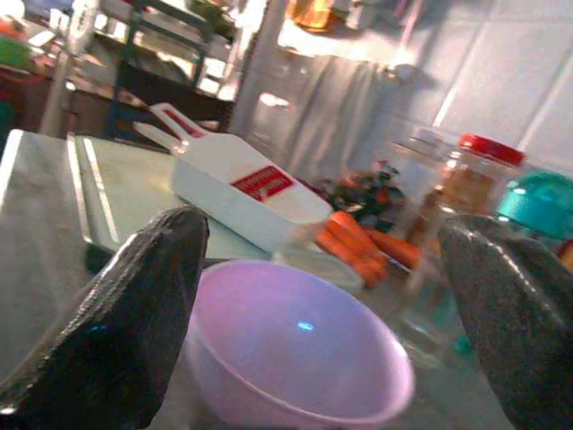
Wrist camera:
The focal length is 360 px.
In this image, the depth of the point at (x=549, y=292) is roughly 6.2 centimeters.
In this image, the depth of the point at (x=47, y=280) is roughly 26.5 centimeters.
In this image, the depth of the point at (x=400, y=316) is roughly 36.0 centimeters.
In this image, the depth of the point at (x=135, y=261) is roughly 6.8 centimeters.
